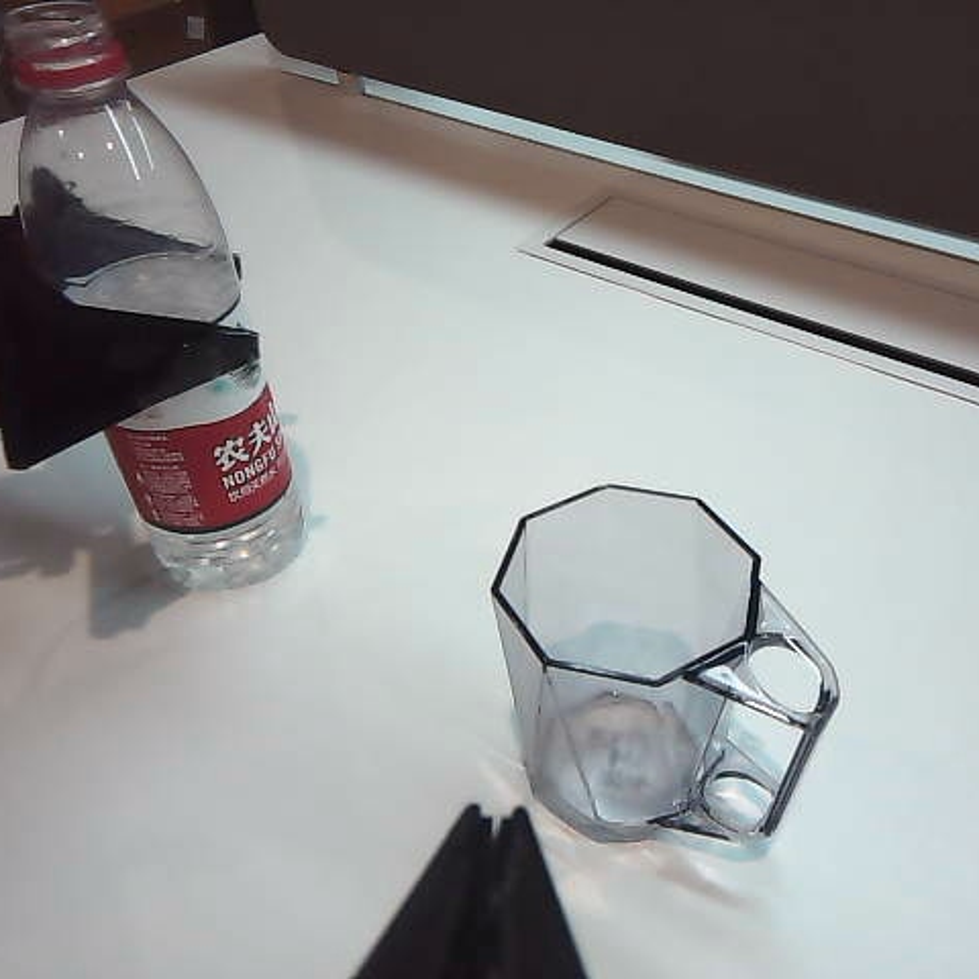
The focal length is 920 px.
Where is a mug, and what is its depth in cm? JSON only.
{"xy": [627, 651], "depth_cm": 33.6}
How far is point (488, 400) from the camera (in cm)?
50.4
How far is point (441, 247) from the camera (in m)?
0.629
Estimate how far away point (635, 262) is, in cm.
61.8
